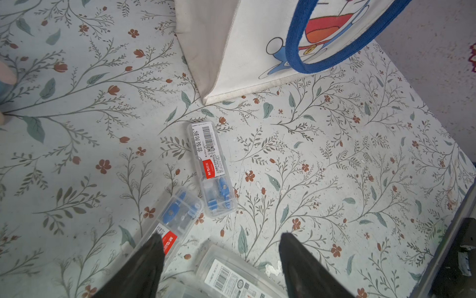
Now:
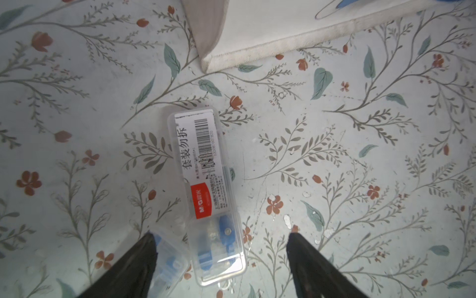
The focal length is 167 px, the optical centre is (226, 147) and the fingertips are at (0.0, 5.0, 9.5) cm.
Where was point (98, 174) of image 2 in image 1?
[145, 160]
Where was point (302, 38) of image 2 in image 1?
[254, 87]
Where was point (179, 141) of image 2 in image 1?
[194, 138]
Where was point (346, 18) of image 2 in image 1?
[275, 78]
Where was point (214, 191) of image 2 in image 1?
[215, 163]
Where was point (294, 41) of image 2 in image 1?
[250, 89]
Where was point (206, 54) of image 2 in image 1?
[206, 95]
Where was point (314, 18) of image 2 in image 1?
[258, 78]
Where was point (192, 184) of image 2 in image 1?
[203, 160]
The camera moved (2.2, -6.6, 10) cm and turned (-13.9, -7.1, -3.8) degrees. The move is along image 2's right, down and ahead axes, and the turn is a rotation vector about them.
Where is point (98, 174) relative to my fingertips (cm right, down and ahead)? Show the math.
In image 1: (145, 160)
Lens distortion: small
Corrected for the turn = (145, 160) rotated by (13.9, 7.1, 3.8) degrees = (169, 115)
Parallax in x = 169 - 98 = 71 px
Pixels from centre = 169 - 226 = -57 px
Depth = (focal length × move right - pixels from centre × move ahead) / parallax = (167 × 2.2 - (-57) × 10) / 71 = (367.4 - (-570)) / 71 = 937.4 / 71 = 13.2 cm
Right of the camera = (x - centre x) × depth / focal length = (98 - 226) × 13.2 / 167 = -10.1 cm
Down from the camera = (y - centre y) × depth / focal length = (174 - 147) × 13.2 / 167 = 2.1 cm
From the fingertips = (right, down, depth) - fingertips = (-10.1, 2.1, 13.2) - (0.0, 5.0, 9.5) = (-10.1, -2.9, 3.7) cm
Would closing now pinch that exact spot? no
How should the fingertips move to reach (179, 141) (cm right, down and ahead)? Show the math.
In image 1: (194, 138)
Lens distortion: small
Corrected for the turn = (194, 138) rotated by (13.9, 7.1, 3.8) degrees = (216, 95)
Parallax in y = 95 - 141 = -46 px
Pixels from centre = 95 - 147 = -52 px
Depth = (focal length × move down - pixels from centre × move ahead) / parallax = (167 × (-6.6) - (-52) × 10) / (-46) = (-1102.2 - (-520)) / (-46) = -582.2 / (-46) = 12.7 cm
Right of the camera = (x - centre x) × depth / focal length = (179 - 226) × 12.7 / 167 = -3.6 cm
Down from the camera = (y - centre y) × depth / focal length = (141 - 147) × 12.7 / 167 = -0.5 cm
From the fingertips = (right, down, depth) - fingertips = (-3.6, -0.5, 12.7) - (0.0, 5.0, 9.5) = (-3.6, -5.5, 3.2) cm
Would closing now pinch that exact spot? no
